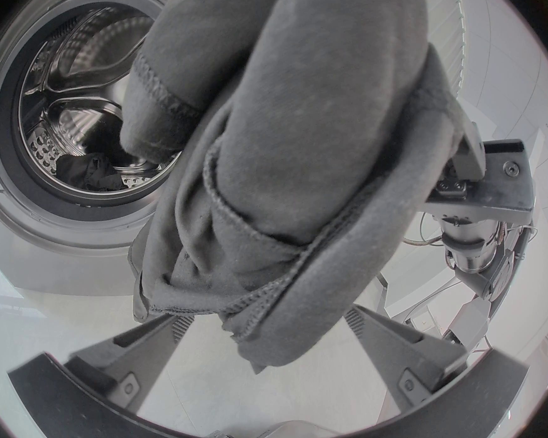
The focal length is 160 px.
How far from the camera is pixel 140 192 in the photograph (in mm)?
237

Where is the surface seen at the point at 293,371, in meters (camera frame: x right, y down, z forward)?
(0.085, 0.612, 0.499)

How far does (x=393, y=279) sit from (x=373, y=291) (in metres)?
0.60

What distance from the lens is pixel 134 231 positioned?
0.22m

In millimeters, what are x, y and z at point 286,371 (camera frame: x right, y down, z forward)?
(56, 594, 487)

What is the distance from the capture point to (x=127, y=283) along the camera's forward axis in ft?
0.98

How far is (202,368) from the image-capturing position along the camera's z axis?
0.34 meters

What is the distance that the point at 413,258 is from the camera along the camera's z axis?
185.0cm

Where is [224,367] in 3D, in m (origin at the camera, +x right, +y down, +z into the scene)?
(-0.152, 0.470, 0.384)

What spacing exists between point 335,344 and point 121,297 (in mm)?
1011

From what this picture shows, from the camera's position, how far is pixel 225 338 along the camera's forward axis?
0.46 m

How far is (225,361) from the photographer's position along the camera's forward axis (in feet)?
1.31

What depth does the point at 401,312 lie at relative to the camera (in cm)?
122.0

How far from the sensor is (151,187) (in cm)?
24.2

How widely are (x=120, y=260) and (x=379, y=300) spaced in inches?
88.44
